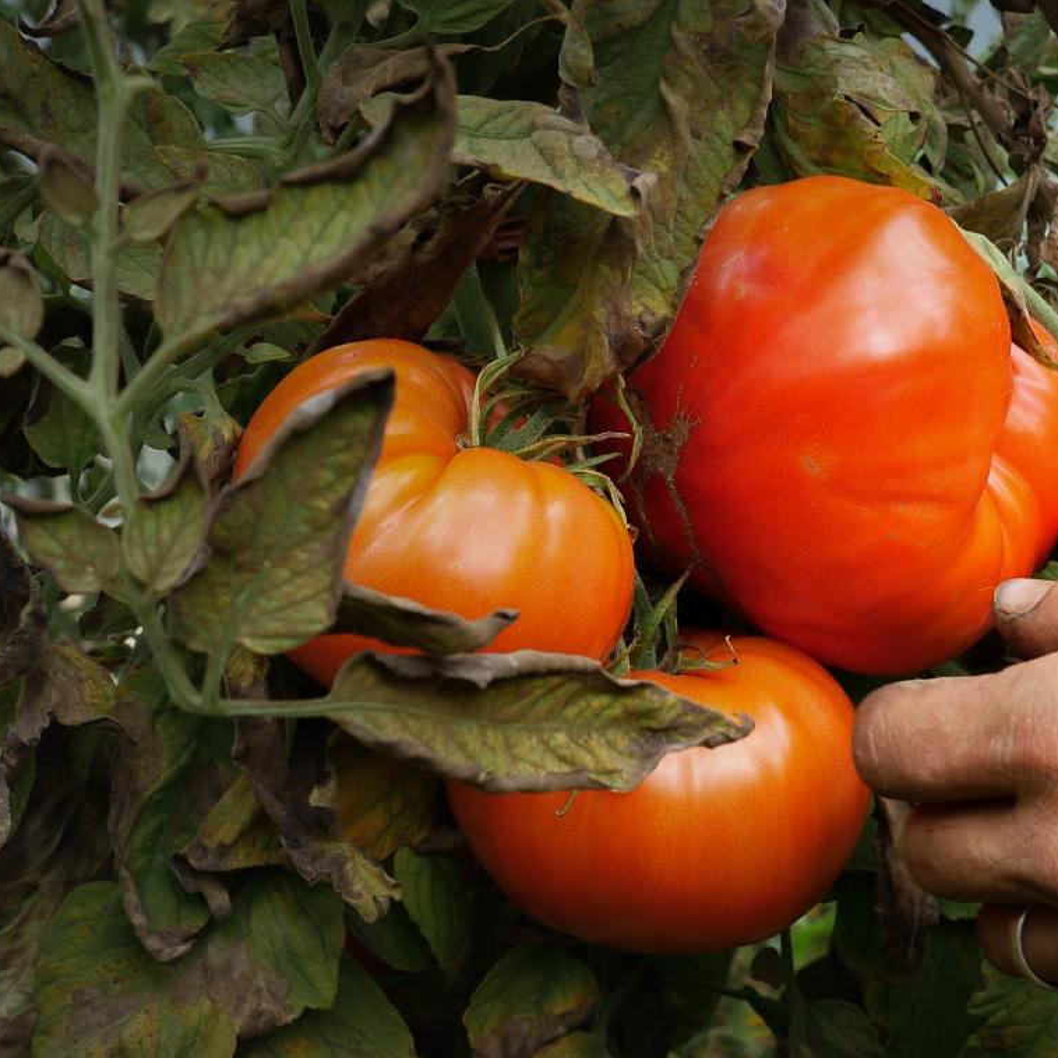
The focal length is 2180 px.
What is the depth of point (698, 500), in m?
0.50
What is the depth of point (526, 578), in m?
0.45
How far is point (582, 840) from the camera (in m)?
0.47
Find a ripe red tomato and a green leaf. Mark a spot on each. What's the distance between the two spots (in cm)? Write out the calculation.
Ripe red tomato: pixel (853, 430), depth ≈ 47.8 cm
Green leaf: pixel (521, 720), depth ≈ 40.2 cm
Difference across the image ≈ 8.9 cm
Depth difference = 47.8 - 40.2 = 7.6 cm
Straight-line distance = √(difference across the image² + depth difference²) = √(8.9² + 7.6²) = 11.7 cm
